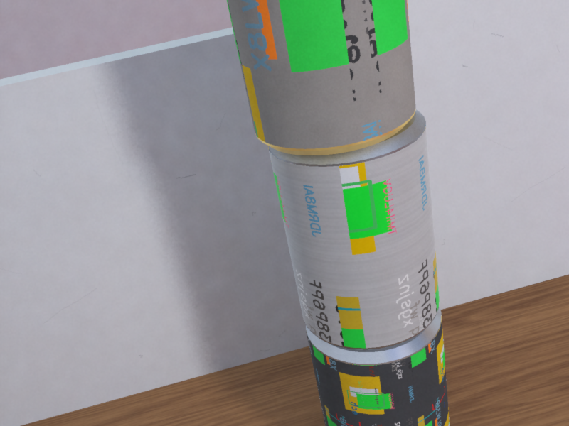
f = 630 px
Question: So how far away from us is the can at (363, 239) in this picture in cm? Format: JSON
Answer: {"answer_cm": 28.1}

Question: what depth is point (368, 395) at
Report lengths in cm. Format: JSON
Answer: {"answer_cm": 32.5}

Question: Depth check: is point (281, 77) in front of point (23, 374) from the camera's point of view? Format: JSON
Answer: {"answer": true}

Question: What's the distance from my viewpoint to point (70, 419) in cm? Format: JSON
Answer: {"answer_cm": 47.0}

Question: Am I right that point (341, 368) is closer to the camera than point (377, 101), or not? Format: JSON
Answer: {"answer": false}

